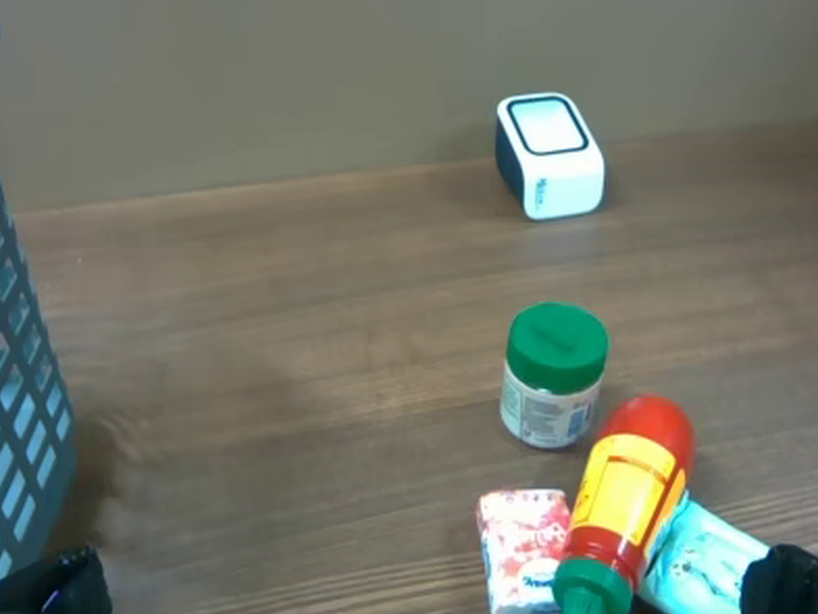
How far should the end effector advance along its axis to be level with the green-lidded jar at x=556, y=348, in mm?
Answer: About 323 millimetres, forward only.
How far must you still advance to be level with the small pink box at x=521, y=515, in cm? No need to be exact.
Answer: Something like 25 centimetres.
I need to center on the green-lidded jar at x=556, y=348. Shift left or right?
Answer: For the green-lidded jar at x=556, y=348, it's right.
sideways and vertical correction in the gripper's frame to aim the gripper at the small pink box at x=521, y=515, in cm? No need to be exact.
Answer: To line the gripper up with the small pink box at x=521, y=515 in its own frame, it should move 5 centimetres to the right and 20 centimetres down.
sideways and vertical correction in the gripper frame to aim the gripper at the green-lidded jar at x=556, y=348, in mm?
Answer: Move 77 millimetres to the right and 126 millimetres down.
